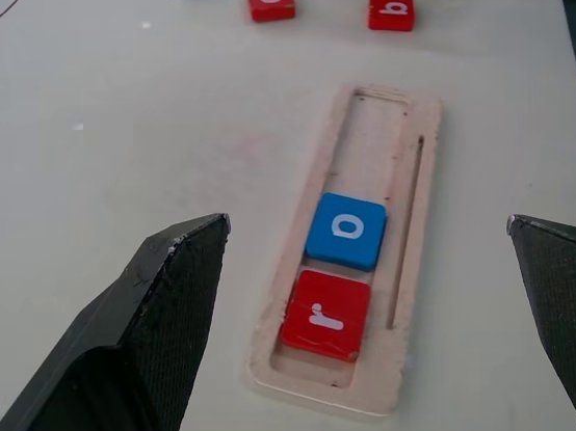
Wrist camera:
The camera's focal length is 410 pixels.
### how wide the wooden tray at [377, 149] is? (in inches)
Roughly 2 in.

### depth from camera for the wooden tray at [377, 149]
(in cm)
Roughly 22 cm.

